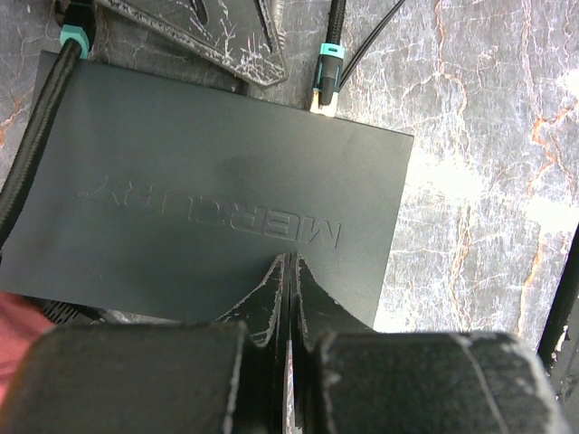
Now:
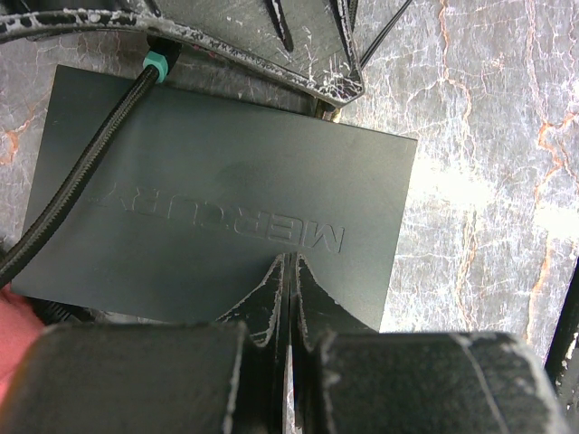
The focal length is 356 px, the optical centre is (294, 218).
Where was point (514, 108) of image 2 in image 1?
[509, 103]
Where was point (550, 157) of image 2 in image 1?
[543, 153]
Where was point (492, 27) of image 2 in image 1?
[488, 21]
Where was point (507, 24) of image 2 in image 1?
[503, 18]
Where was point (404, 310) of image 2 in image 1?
[399, 305]
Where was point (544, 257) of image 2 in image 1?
[536, 251]
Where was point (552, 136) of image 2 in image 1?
[546, 131]
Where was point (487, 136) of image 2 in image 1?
[481, 131]
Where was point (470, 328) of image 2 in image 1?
[463, 322]
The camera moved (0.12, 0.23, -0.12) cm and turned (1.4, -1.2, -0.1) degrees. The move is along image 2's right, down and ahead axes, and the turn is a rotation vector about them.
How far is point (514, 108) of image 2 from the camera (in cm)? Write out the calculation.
Same point in image 1: (509, 103)
Lens distortion: small
With the camera's turn undone = (509, 103) rotated by (-1.4, 1.2, 0.1) degrees = (518, 111)
Shift in x = 518 − 514 = 4 px, too small to triangulate
Depth ≈ 18.6 cm
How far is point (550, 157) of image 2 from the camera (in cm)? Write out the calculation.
Same point in image 1: (543, 153)
Lens distortion: small
With the camera's turn undone = (543, 153) rotated by (-1.4, 1.2, 0.1) degrees = (553, 161)
Shift in y = 161 − 157 = 4 px, too small to triangulate
Depth ≈ 18.8 cm
